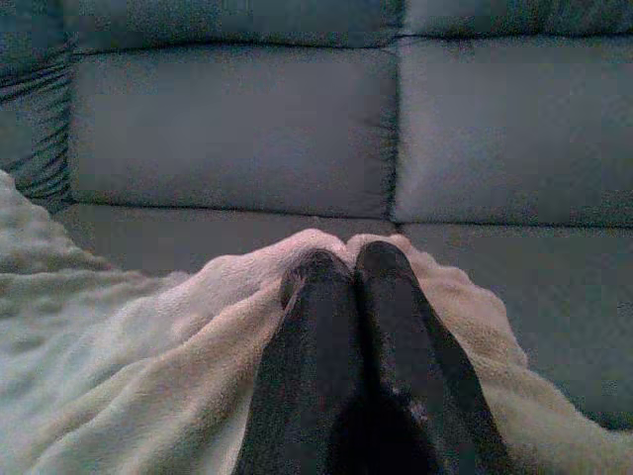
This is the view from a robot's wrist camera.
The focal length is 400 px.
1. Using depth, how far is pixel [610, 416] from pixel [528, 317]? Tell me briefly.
Straight line: 0.108m.
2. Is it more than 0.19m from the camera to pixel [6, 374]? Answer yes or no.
no
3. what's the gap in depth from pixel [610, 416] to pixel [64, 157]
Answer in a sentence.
Pixel [64, 157] is farther by 0.357m.
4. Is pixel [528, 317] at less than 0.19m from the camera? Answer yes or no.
no
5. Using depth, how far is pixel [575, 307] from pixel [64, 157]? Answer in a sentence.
My estimate is 0.786m.
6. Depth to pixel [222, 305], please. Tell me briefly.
0.119m, roughly.
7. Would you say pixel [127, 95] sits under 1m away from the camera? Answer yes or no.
yes
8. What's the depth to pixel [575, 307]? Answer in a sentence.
It's roughly 0.424m from the lens.
